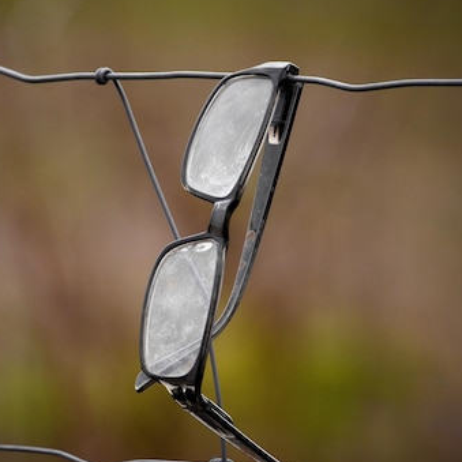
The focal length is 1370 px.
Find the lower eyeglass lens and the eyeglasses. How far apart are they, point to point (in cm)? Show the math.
Lower eyeglass lens: pixel (179, 308), depth ≈ 51.6 cm
Eyeglasses: pixel (205, 251), depth ≈ 51.2 cm
Difference across the image ≈ 2.4 cm
Depth difference = 51.6 − 51.2 = 0.4 cm
Total distance = √(difference across the image² + depth difference²) = √(2.4² + 0.4²) = 2.4 cm
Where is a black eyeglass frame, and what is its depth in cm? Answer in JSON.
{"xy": [221, 239], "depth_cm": 50.6}
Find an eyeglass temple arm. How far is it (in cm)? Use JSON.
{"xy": [263, 194], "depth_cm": 56.5}
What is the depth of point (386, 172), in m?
0.831
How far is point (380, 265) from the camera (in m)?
0.837
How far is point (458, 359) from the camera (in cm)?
82.0
